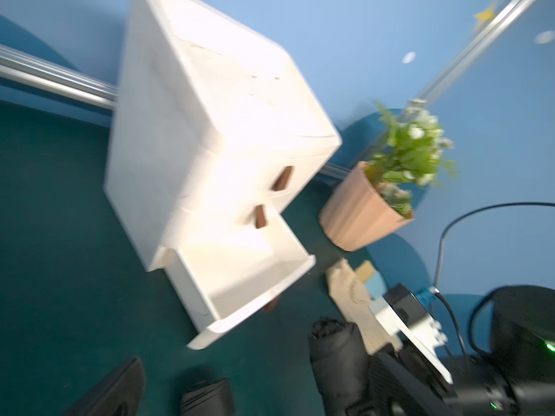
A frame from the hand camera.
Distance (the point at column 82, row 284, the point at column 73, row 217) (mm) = 100
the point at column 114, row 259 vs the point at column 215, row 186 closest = point at column 215, row 186
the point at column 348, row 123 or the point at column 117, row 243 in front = point at column 117, row 243
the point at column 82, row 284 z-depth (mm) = 271
